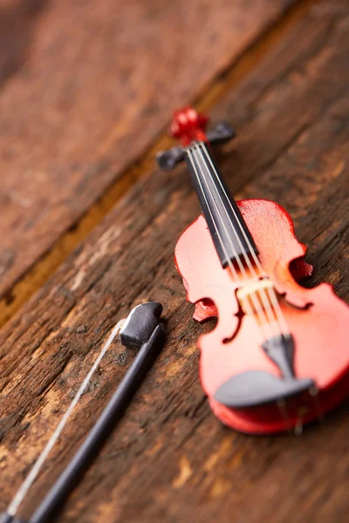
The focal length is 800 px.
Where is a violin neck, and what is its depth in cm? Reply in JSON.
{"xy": [218, 207], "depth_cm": 19.1}
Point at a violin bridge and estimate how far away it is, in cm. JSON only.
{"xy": [255, 295], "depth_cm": 17.2}
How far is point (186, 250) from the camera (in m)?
0.188
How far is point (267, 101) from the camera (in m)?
0.245
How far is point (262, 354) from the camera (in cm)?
16.3
